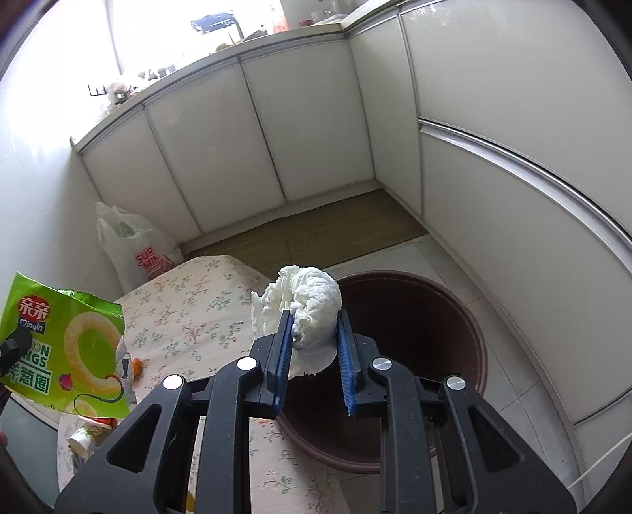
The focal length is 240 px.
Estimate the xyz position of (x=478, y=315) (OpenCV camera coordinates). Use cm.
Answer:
(42.4, 14.9, 52.2)

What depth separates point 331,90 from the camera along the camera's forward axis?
0.757 metres

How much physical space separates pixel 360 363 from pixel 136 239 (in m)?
0.983

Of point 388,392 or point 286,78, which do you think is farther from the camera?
point 286,78

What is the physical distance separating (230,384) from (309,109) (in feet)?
3.088

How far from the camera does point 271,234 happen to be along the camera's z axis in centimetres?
102.4

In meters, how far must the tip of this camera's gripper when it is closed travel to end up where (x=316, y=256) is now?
0.722

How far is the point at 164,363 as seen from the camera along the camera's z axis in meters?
0.329

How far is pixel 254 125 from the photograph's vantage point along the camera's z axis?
78.8 centimetres

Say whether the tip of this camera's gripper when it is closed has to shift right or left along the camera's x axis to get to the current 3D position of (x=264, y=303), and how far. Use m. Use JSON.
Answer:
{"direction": "left", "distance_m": 0.028}

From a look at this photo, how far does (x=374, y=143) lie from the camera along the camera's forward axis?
0.880 metres

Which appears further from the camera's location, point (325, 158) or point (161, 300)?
point (325, 158)

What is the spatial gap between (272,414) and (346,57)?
1.015 metres

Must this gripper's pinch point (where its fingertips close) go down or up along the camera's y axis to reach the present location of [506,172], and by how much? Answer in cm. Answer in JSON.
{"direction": "up", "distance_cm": 18.7}

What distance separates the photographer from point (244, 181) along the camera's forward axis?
0.920 metres

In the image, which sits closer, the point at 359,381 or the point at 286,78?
the point at 359,381

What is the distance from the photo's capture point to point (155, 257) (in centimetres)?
83.1

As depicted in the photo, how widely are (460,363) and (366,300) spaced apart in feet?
0.550

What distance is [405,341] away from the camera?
1.283ft

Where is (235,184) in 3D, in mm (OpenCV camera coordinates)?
(-324, -300, 917)

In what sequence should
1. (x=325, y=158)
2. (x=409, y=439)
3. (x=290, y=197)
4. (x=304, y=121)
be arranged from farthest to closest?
(x=290, y=197) → (x=325, y=158) → (x=304, y=121) → (x=409, y=439)

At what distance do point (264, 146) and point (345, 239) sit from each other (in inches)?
18.51

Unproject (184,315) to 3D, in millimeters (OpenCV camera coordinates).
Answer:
(-252, 109, 409)

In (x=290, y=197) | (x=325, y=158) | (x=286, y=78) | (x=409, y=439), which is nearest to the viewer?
(x=409, y=439)

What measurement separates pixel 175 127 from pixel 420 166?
864 mm

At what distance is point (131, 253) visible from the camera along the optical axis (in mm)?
758

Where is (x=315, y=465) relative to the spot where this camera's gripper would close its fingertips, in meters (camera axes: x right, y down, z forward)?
(-0.001, 0.208, 0.082)
